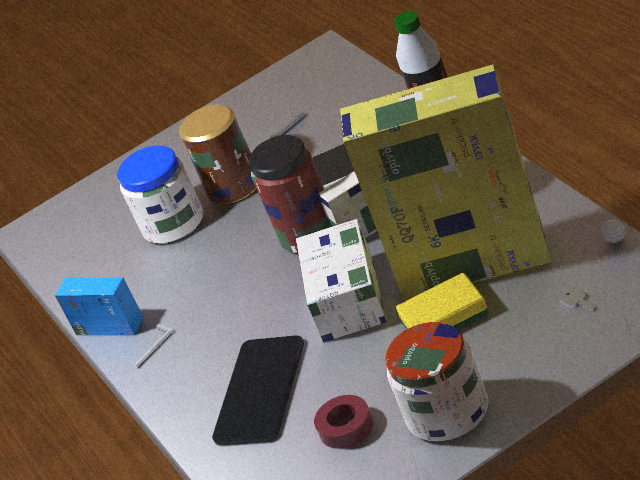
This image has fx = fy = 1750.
What's the distance from my viewpoint to the can at x=218, y=153, in cm? Roughly is fine. Number only.
219
Report the point-to-point distance between the jar at x=159, y=194 and the can at x=218, y=153. Report lengths in cm. Roughly is fine. Number only.
9
Please tell me whether the ball at x=613, y=231 or the spot at x=8, y=142 is farther from the camera.
spot at x=8, y=142
Check the photo: how much farther is the spot at x=219, y=19 than the jar at x=159, y=194, in cm? Roughly is fine. Number only.
212
Need depth of the hex key at x=155, y=345 from the camera. Report lengths in cm. Roughly is fine. Number only.
206
What's the distance to the spot at x=97, y=348 from the camera position, in cm? Roughly is fine. Number only.
210
